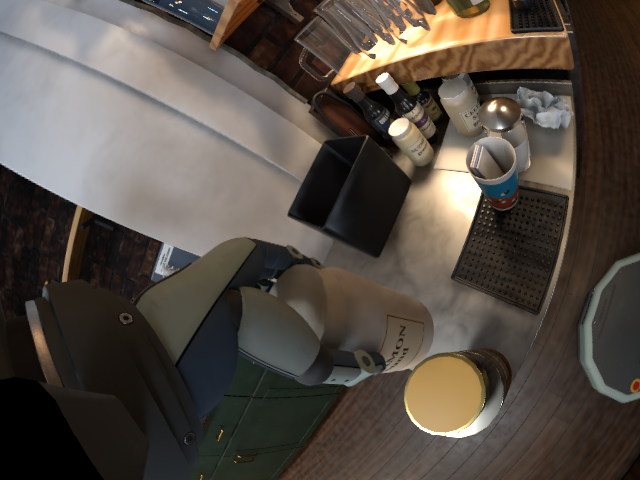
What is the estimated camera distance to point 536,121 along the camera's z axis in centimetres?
29.3

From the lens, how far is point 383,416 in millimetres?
1092

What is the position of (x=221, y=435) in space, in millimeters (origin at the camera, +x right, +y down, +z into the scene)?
(-466, 924, 828)

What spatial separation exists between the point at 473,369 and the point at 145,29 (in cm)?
77.1

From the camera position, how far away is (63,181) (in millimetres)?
285

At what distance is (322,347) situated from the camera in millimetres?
90

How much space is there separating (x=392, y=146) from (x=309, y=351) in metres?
0.64

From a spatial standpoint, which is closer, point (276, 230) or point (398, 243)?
point (398, 243)

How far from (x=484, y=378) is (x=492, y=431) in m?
1.08

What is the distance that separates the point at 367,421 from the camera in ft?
3.75

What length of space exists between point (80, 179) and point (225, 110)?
0.34 metres

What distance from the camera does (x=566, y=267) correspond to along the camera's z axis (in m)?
0.69

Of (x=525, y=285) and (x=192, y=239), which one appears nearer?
(x=525, y=285)

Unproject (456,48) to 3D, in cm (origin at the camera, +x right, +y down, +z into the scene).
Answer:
(21.9, -30.8, 26.3)

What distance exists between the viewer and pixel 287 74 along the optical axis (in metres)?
0.49

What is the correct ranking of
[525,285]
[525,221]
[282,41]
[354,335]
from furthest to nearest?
[282,41] → [525,221] → [525,285] → [354,335]

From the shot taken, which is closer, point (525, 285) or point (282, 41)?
point (525, 285)

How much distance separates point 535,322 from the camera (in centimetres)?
24.4

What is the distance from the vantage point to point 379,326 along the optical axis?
0.410 ft

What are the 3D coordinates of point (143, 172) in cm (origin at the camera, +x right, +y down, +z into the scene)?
(-35.4, -13.5, 38.8)

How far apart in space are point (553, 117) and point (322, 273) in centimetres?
47.3

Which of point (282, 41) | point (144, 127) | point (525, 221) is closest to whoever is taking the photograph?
point (525, 221)

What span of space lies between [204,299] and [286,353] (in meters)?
0.03
